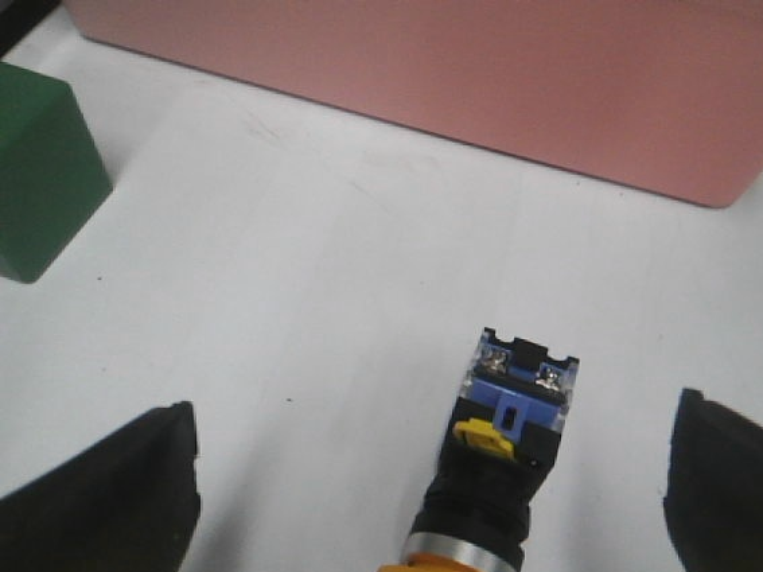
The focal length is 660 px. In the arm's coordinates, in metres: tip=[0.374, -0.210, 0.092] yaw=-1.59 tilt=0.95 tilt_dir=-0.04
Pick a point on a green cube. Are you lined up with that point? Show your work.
Green cube: at (55, 182)
Spot straight below the gripper: (417, 546)
Gap right in the image ≈ -0.116 m
Gap up in the image ≈ 0.108 m
Image right, in the arm's axes = (cos(yaw), sin(yaw)) = (cos(-1.59), sin(-1.59)) = (-0.019, -1.000)
Image up, in the arm's axes = (-sin(yaw), cos(yaw)) = (1.000, -0.019)
Move = gap right × image right + gap up × image up = -0.116 × (-0.019, -1.000) + 0.108 × (1.000, -0.019) = (0.110, 0.114) m
New position = tip + move = (0.374, -0.210) + (0.110, 0.114) = (0.484, -0.096) m
Length of the move = √(0.110² + 0.114²) = 0.158 m
Lined up (within 0.02 m)? 0.158 ≥ 0.02, so no
